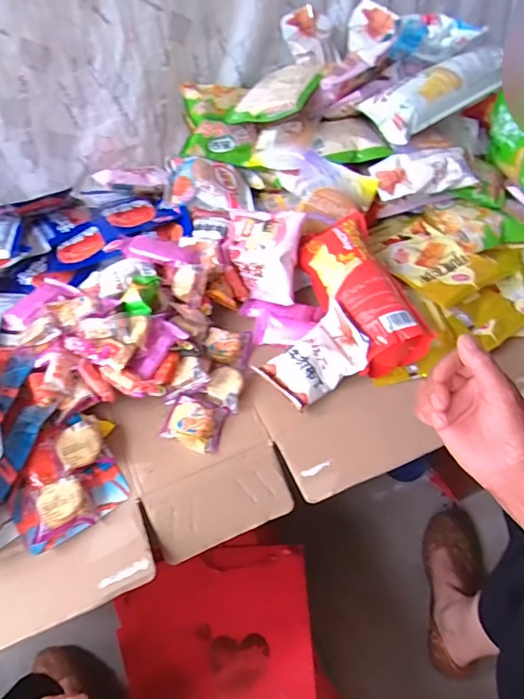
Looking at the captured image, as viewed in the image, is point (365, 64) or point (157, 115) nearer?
point (365, 64)

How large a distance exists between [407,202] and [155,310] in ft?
1.290

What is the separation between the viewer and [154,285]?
55.4 centimetres

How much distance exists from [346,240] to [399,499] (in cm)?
58.5

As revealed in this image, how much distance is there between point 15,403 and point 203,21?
59.8cm

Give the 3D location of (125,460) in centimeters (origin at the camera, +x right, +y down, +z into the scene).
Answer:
(-13.8, 11.1, 48.3)

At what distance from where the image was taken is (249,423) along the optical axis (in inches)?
19.94

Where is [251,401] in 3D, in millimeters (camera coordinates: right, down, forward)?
(-11, 56, 522)

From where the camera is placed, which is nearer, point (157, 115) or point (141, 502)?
point (141, 502)

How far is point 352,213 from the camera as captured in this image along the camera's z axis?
2.032ft

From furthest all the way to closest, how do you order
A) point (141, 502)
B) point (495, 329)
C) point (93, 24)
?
point (93, 24)
point (495, 329)
point (141, 502)

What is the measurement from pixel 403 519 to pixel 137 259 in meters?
0.695

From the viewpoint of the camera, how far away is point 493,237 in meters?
0.609

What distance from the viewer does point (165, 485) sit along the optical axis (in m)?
0.468

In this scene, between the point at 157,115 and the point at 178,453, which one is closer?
the point at 178,453

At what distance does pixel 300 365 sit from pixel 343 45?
577 mm

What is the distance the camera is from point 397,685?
0.720 metres

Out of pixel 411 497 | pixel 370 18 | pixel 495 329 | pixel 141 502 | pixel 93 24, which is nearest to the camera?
pixel 141 502

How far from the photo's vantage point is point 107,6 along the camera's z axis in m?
0.629

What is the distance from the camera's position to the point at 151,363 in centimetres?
51.4

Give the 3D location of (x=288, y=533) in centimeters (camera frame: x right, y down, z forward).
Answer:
(4.6, 31.4, 82.0)

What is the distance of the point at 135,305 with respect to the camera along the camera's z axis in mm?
531

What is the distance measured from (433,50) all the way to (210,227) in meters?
0.393
